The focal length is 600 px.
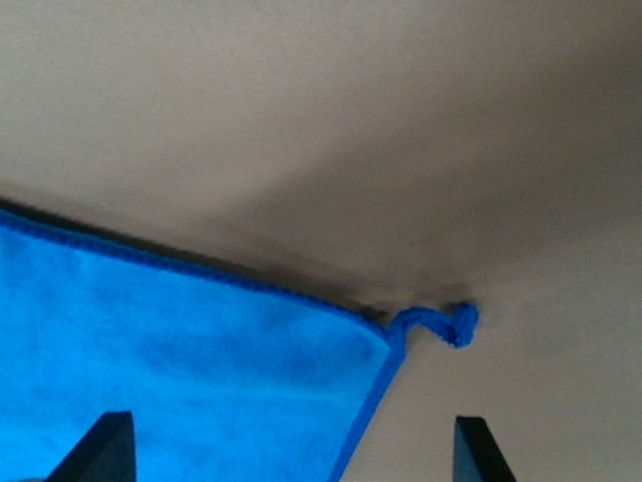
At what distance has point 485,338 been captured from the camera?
7.48 inches

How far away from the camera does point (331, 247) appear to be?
0.597 feet

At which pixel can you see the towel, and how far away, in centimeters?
(73,368), 24.4 centimeters

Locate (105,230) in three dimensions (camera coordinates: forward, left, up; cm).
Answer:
(19.9, 7.1, 0.4)

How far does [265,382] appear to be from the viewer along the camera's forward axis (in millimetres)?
219

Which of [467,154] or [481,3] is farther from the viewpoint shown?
[467,154]

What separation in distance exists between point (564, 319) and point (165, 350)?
0.457 feet

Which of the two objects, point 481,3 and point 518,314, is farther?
point 518,314

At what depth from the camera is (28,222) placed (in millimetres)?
198

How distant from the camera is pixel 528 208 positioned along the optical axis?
0.521 ft

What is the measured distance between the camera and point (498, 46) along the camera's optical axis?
0.444 feet

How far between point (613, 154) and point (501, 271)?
46 mm

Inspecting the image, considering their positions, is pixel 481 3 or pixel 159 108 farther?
pixel 159 108

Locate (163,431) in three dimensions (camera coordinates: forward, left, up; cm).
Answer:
(25.7, 6.6, -8.1)

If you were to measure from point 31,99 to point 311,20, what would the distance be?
8.9 centimetres

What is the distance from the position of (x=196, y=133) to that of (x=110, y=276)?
6.9 cm

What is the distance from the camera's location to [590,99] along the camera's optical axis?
13.8 centimetres

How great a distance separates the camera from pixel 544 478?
223 millimetres
